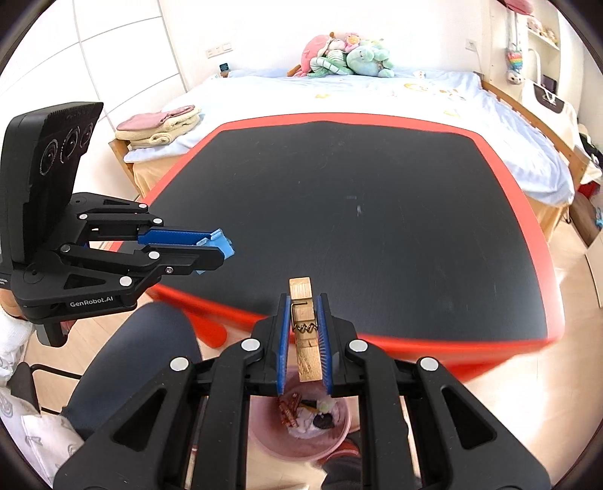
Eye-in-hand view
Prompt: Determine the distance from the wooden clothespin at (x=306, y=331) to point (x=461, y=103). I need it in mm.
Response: ~1193 mm

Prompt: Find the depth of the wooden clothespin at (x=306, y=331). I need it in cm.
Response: ~11.4 cm

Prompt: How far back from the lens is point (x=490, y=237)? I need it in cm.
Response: ~22.2 cm

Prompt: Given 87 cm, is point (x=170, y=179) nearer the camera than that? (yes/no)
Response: yes

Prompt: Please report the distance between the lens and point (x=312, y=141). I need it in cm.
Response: ~42.1 cm

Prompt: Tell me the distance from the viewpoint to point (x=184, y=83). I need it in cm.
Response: ~149.1 cm

